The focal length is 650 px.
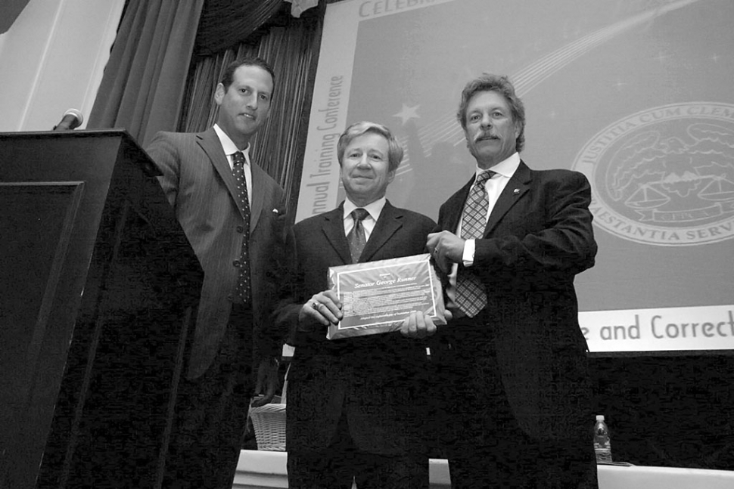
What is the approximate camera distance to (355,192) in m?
1.66

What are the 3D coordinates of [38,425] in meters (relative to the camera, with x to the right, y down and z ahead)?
(-0.42, 0.23, 0.83)

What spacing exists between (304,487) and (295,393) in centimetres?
20

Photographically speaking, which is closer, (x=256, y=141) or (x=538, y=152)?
(x=538, y=152)

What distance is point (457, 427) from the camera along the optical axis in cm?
138

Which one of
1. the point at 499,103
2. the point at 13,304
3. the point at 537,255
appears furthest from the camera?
the point at 499,103

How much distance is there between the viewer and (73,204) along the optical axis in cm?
94

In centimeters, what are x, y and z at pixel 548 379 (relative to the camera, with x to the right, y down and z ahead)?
(36, 27, 130)

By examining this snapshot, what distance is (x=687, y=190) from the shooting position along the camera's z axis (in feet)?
7.99

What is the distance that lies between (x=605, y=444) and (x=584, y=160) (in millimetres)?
1153

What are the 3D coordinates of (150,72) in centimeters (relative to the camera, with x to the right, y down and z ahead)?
(-131, -104, 391)

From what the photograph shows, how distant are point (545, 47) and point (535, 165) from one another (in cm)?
60

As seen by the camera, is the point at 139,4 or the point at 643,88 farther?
the point at 139,4

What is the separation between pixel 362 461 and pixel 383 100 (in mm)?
2189

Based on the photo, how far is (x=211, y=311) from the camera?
1495mm

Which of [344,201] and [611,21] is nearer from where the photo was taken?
[344,201]

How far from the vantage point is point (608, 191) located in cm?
255

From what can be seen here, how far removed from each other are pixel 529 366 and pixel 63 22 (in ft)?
12.9

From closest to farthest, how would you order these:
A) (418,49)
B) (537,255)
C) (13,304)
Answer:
(13,304) < (537,255) < (418,49)

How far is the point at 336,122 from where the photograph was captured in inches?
130

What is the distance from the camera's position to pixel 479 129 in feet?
5.33

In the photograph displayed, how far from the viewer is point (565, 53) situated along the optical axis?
2.87 m

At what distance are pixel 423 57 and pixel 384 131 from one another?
5.26ft
